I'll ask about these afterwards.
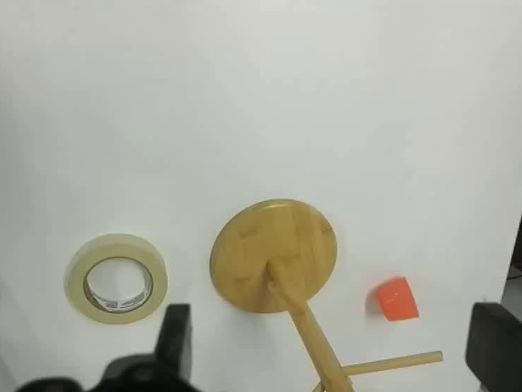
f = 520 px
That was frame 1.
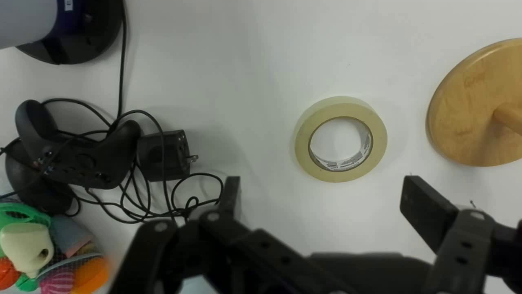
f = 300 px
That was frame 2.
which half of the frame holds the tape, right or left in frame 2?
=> right
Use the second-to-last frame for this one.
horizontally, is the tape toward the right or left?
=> left
